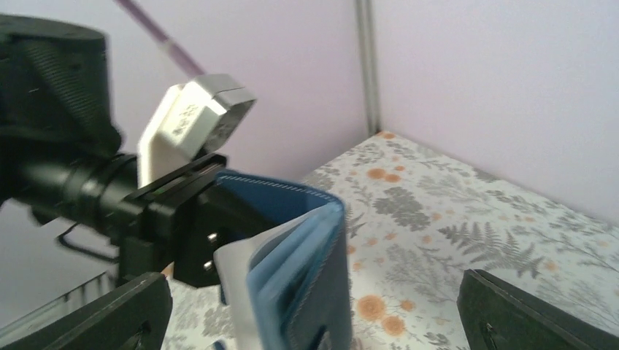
Query: please estimate depth for pixel (224, 173)
Use centimetres.
Result: ~19.3 centimetres.
Query: Please report the distance between the lens and pixel (296, 14). Use centimetres.
Result: ~62.4 centimetres.
Query: What distance is pixel (512, 330) from the camera at? Use centimetres.
Result: ~7.3 centimetres.
Query: What's the camera depth reading for pixel (368, 282)? Use centimetres.
Result: ~50.6 centimetres.
Query: What's the distance to pixel (417, 189) from the camera position? Use centimetres.
Result: ~65.2 centimetres.
